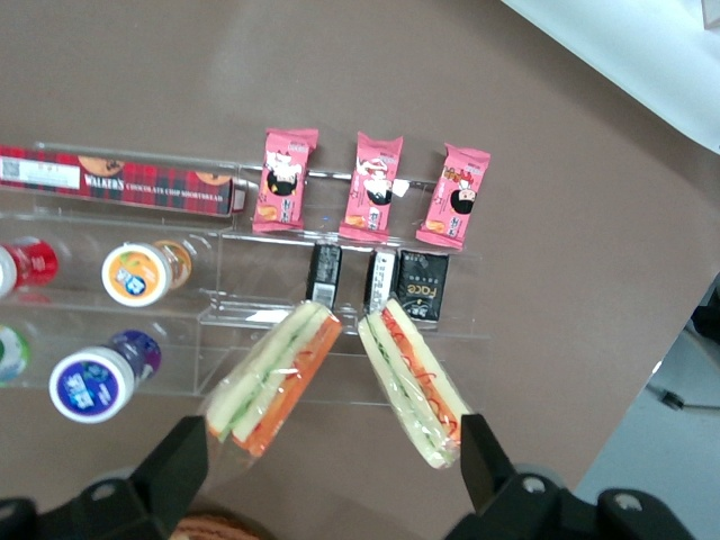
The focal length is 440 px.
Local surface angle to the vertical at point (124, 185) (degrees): 87°
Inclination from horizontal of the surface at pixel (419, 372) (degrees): 45°
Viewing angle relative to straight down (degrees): 7°
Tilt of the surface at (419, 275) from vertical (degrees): 86°
